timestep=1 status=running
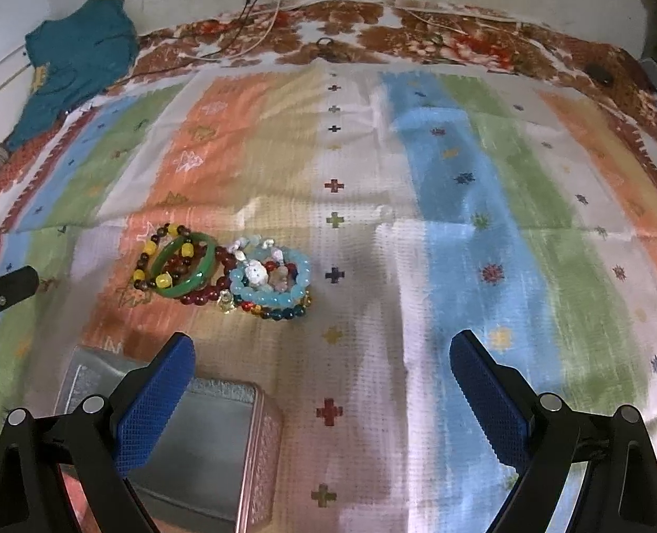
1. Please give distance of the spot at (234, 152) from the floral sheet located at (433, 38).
57.1cm
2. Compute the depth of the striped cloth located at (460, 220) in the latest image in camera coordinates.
28.5cm
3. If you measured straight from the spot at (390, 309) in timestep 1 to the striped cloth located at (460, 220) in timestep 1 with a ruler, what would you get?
11.5cm
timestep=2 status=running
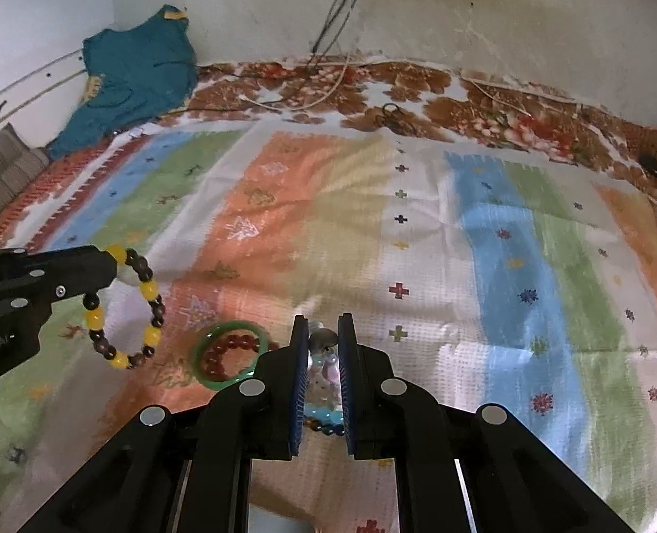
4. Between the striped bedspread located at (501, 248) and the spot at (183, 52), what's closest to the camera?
The striped bedspread located at (501, 248)
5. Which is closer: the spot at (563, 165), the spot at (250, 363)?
The spot at (250, 363)
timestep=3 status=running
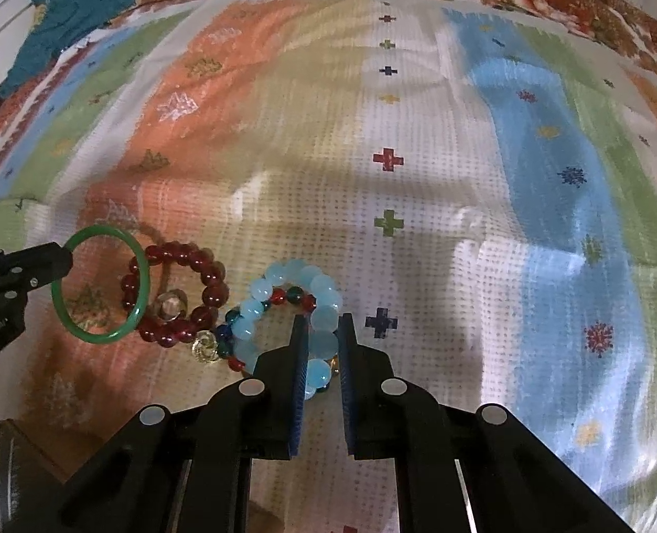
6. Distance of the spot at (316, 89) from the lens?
23.7cm
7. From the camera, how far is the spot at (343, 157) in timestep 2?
49.3cm
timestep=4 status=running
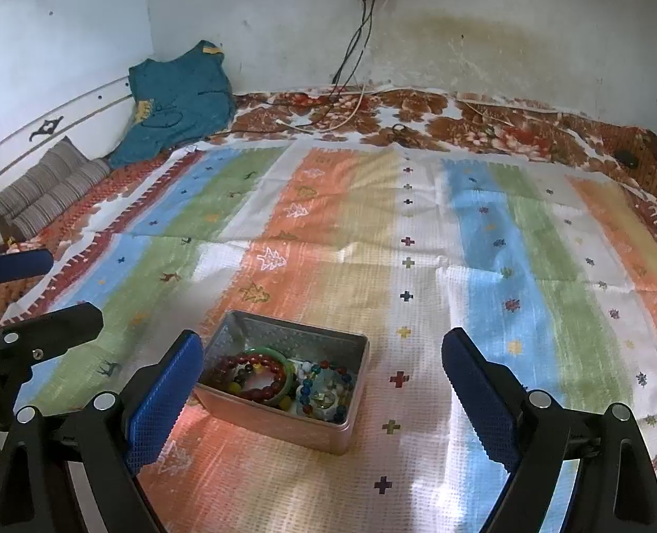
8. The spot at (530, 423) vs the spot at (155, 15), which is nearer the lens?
The spot at (530, 423)
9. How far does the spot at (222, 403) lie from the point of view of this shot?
24.3cm
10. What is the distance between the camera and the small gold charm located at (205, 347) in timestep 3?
16.3cm
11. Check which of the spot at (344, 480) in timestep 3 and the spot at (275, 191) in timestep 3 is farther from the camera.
The spot at (275, 191) in timestep 3
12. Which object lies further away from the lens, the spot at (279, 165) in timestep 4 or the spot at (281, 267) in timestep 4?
The spot at (279, 165) in timestep 4
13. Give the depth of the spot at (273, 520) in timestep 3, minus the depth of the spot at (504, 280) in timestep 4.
-26.2cm
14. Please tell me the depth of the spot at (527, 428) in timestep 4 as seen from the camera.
6.4cm
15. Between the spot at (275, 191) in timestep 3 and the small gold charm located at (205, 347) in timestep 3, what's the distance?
10.0cm
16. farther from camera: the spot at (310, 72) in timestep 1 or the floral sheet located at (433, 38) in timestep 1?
The floral sheet located at (433, 38) in timestep 1
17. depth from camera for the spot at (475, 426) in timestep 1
19.1cm
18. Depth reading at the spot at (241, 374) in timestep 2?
25.6cm
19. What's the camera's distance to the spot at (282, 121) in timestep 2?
59.8cm
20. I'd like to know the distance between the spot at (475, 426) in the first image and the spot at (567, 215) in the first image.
26.8cm
